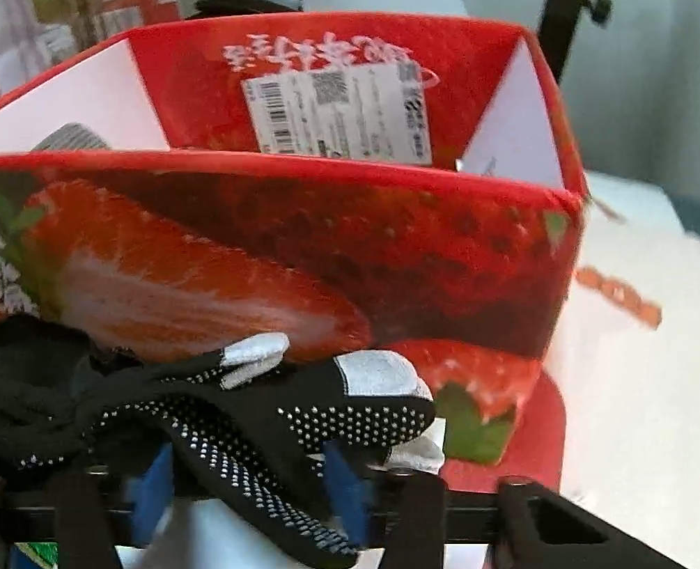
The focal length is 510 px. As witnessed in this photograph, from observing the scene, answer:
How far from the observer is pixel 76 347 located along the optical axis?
0.227m

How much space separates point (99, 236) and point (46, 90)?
18.9 cm

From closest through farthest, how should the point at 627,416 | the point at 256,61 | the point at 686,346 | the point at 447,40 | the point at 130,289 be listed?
1. the point at 130,289
2. the point at 627,416
3. the point at 686,346
4. the point at 447,40
5. the point at 256,61

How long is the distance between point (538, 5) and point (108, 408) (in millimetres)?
1112

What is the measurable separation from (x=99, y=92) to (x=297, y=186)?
281 millimetres

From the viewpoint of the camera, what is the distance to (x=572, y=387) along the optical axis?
0.793 ft

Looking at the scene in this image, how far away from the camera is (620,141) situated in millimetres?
1056

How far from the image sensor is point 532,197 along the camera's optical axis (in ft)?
0.424

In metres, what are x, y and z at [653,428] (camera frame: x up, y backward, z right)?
(-0.065, -0.218, 0.153)

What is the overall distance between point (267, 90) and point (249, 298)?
23.7cm

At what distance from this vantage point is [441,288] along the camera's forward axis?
156 mm

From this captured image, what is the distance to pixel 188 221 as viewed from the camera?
16.6 cm

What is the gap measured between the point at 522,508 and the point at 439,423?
0.386ft

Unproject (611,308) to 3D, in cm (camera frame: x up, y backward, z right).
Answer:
(-1.1, -28.3, 15.8)

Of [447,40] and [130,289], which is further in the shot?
[447,40]

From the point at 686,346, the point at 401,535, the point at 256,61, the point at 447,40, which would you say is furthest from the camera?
the point at 256,61

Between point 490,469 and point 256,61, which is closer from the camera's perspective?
point 490,469

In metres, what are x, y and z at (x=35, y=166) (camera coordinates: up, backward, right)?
(0.047, -0.167, -0.116)

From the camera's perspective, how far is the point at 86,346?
0.227 meters

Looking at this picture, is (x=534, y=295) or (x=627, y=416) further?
(x=627, y=416)

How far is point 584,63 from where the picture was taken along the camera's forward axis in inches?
38.66

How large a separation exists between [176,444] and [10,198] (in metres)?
0.139

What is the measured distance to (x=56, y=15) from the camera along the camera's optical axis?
1.863ft
